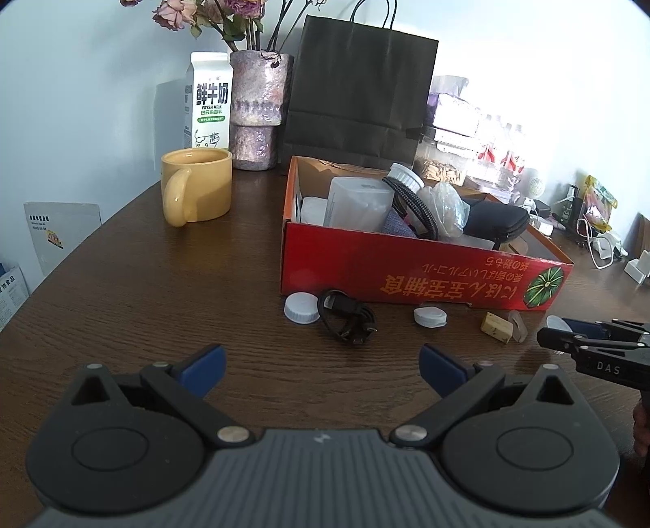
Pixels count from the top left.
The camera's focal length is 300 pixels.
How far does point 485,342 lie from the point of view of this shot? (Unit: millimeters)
It's roughly 245 millimeters from the lens.
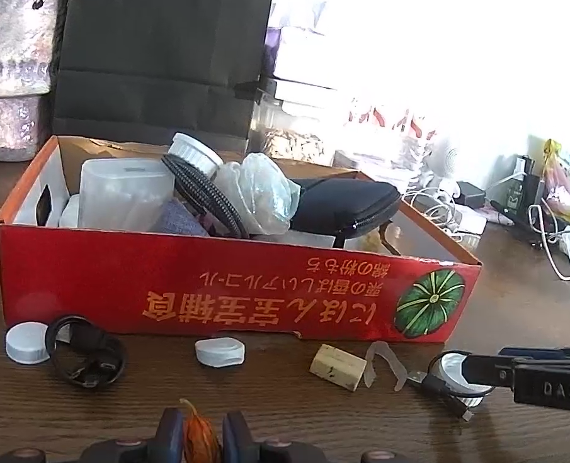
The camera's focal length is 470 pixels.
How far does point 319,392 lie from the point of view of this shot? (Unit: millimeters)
It's roughly 266 millimeters from the lens.
